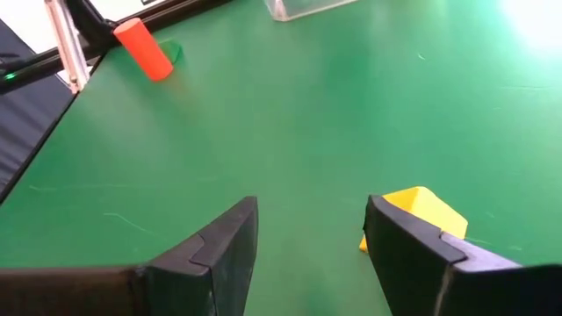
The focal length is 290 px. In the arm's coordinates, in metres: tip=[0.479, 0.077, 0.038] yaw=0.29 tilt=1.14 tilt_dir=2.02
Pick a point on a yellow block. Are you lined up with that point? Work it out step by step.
Yellow block: pixel (416, 200)
Spot straight below the gripper: (336, 253)
Error right in the picture ≈ 0.039 m
Error up in the picture ≈ 0.008 m
Picture right, in the arm's axes = (cos(yaw), sin(yaw)) = (cos(0.29), sin(0.29)) = (0.958, 0.286)
Picture up, in the arm's axes = (-sin(yaw), cos(yaw)) = (-0.286, 0.958)
Move = error right · picture right + error up · picture up = 0.039 · (0.958, 0.286) + 0.008 · (-0.286, 0.958) = (0.035, 0.019) m
Target = tip + move = (0.479, 0.077) + (0.035, 0.019) = (0.514, 0.096) m
Length of the move = √(0.035² + 0.019²) = 0.040 m
Lined up (within 0.02 m)? 0.040 ≥ 0.02, so no
